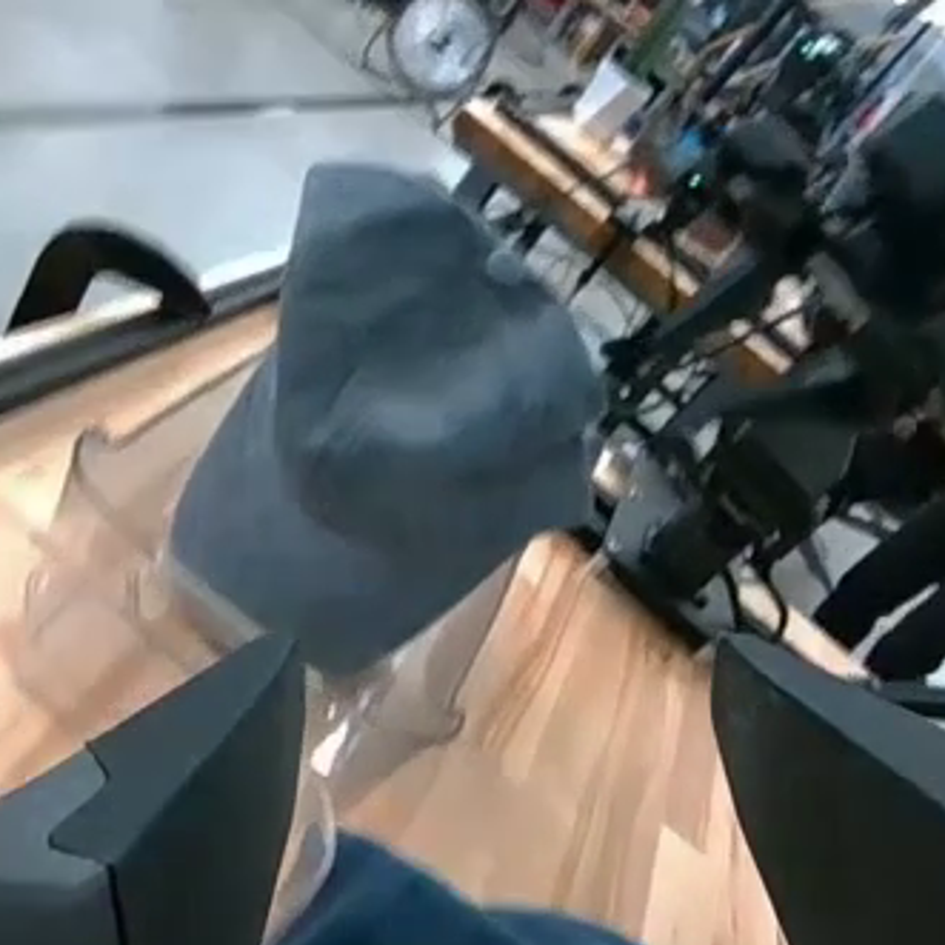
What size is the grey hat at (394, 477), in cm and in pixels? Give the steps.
True size ≈ 21.1 cm
Edge pixels: (321, 666), (490, 235)
Apparent size = √((490 - 321)² + (666 - 235)²) = 463 px
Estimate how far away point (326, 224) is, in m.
0.393
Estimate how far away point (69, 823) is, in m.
0.061
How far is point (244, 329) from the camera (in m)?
0.634
